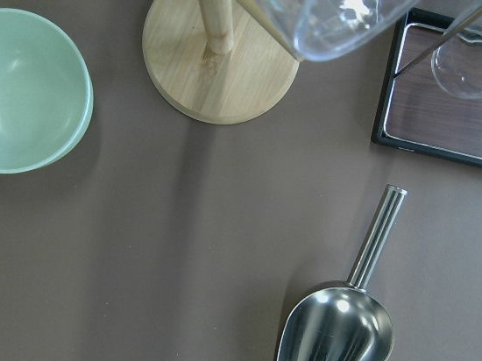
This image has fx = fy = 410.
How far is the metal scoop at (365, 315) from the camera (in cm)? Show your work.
True span ≈ 7.7 cm
Opposite edges: (318, 288), (393, 332)
Apparent span = √((393 - 318)² + (332 - 288)²) = 87 px
Depth = focal length · true span / apparent span = 410 · 7.7 / 87 = 36.3 cm
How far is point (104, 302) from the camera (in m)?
0.386
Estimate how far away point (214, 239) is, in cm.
39.1
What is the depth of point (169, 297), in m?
0.389
